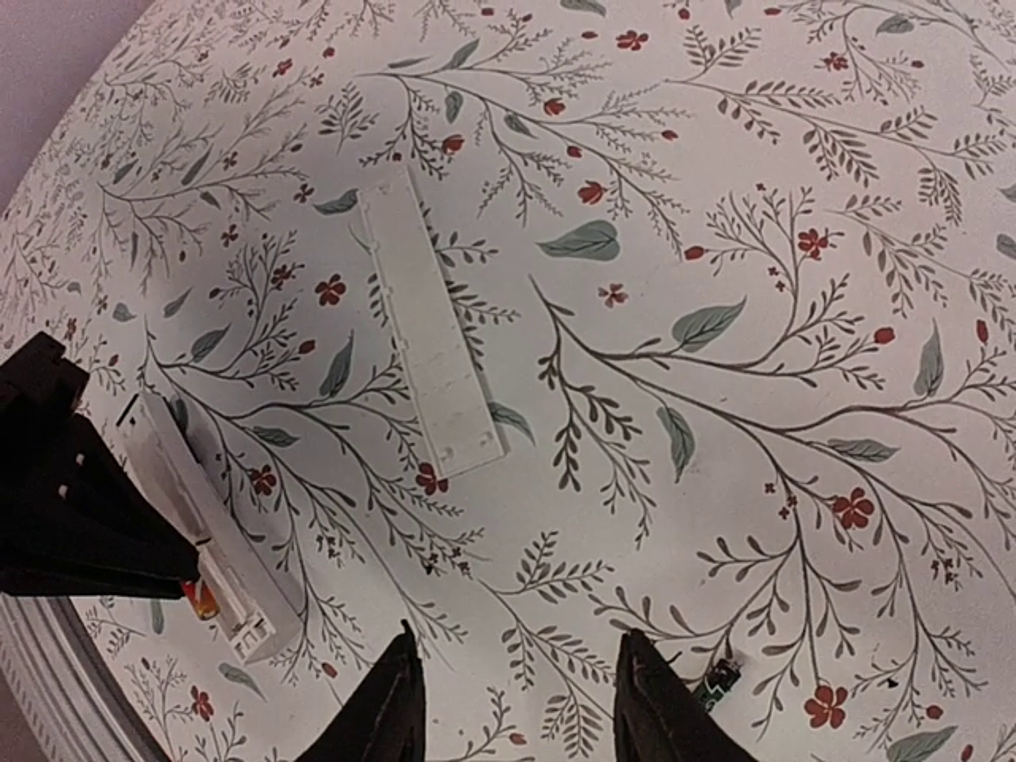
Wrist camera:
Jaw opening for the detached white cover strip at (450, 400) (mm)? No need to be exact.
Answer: 27 millimetres
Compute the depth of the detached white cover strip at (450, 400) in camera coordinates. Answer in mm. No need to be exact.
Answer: 214 millimetres
